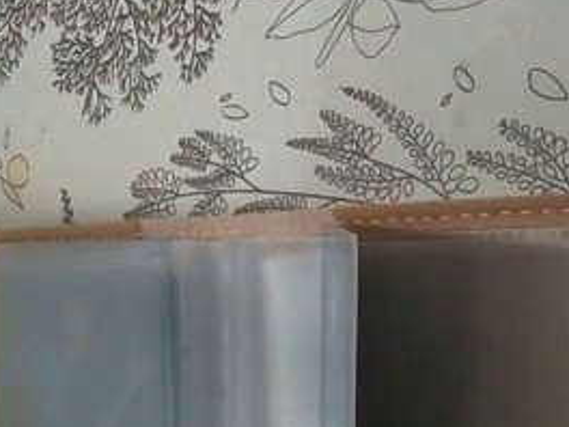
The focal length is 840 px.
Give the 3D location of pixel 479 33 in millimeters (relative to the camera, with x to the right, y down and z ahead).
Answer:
(29, -27, 129)

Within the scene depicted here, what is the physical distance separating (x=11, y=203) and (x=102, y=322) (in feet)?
0.144

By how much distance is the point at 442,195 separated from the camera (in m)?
0.130

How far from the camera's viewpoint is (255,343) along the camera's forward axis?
146 mm

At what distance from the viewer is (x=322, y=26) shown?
0.478 ft

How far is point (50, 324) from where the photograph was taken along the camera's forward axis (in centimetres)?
17.3

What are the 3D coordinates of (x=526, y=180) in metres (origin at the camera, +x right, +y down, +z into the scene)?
(0.035, -0.005, 0.122)

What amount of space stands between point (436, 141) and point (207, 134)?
0.153ft

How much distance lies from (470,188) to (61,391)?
0.305ft

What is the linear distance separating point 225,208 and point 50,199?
0.049m

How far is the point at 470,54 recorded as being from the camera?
0.129 metres

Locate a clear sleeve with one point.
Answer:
[259,423]

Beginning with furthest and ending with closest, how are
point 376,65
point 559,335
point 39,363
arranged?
1. point 39,363
2. point 376,65
3. point 559,335

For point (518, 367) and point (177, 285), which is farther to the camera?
point (177, 285)

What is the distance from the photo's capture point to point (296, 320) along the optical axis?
0.467 feet

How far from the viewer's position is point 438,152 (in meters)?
0.131

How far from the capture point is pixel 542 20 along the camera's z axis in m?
0.123

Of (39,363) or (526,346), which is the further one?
(39,363)
